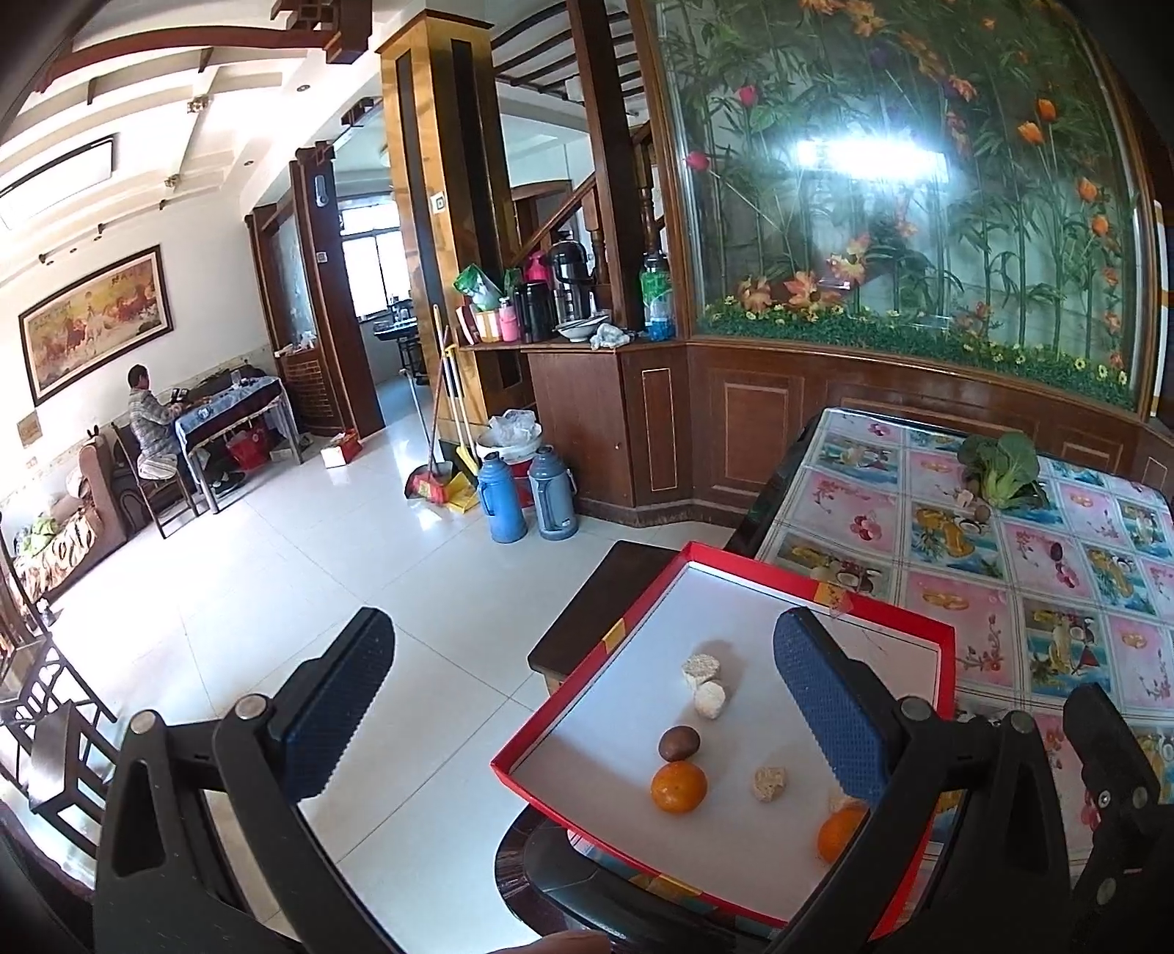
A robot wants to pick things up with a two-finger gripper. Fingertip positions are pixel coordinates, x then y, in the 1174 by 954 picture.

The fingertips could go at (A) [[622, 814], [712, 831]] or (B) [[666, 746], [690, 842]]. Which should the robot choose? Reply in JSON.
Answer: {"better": "B", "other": "slips"}

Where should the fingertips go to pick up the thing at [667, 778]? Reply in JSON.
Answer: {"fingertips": [[633, 784], [721, 801]]}

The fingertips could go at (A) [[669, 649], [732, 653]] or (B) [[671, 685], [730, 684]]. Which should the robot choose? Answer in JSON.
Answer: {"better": "B", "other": "misses"}

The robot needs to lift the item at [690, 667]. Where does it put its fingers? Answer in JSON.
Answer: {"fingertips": [[666, 688], [734, 690]]}

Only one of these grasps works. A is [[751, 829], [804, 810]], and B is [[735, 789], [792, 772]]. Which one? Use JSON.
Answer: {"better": "B", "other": "misses"}

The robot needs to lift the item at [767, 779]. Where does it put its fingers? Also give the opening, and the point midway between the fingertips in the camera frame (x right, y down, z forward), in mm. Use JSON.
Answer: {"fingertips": [[737, 770], [794, 801]], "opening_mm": 44, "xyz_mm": [112, 184, 213]}

